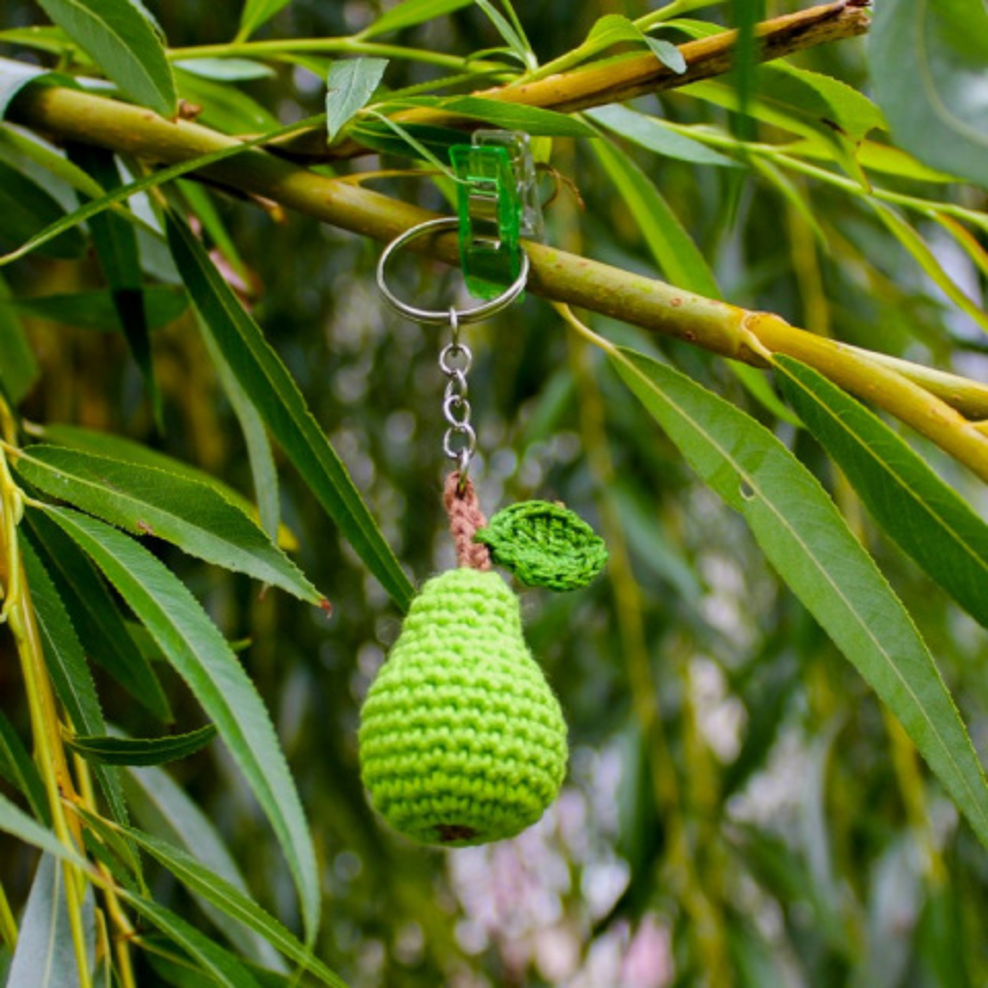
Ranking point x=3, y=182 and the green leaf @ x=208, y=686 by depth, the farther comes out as point x=3, y=182.
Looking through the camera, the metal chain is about 48 cm away.
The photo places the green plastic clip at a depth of 47 cm.
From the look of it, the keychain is 44 cm from the camera.
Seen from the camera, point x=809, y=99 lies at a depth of 47 cm.
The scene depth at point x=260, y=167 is 49 cm.
